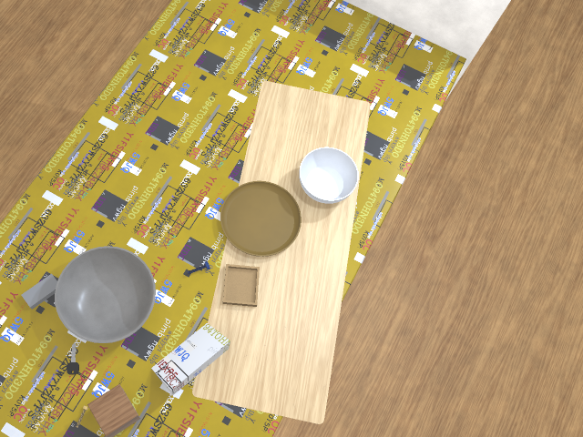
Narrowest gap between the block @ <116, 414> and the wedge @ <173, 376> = 6 centimeters
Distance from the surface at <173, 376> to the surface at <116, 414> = 10 centimeters
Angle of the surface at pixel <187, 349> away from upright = 41°
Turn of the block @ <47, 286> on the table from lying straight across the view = 41°
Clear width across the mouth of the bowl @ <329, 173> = 10 centimeters
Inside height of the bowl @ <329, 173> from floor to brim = 4 centimeters
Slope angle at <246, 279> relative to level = 0°
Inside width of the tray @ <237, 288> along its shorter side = 5 centimeters
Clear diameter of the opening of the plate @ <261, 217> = 14 centimeters
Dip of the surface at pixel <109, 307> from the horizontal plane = 0°
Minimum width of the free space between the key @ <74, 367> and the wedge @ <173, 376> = 12 centimeters
